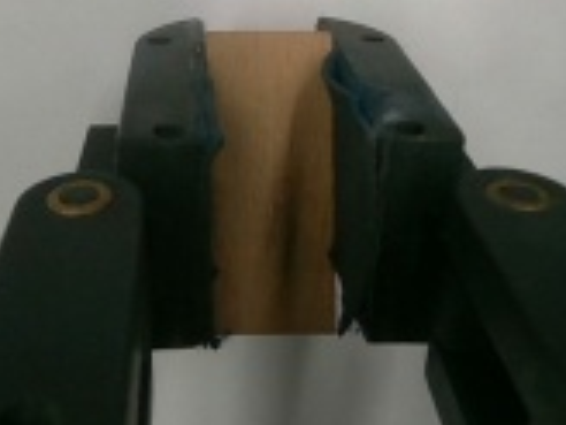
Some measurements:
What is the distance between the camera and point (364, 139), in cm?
The camera depth at point (364, 139) is 8.2 centimetres.
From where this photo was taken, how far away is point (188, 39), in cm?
Along the camera's viewing axis, point (188, 39) is 9.1 centimetres out.
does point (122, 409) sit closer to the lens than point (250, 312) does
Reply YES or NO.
YES
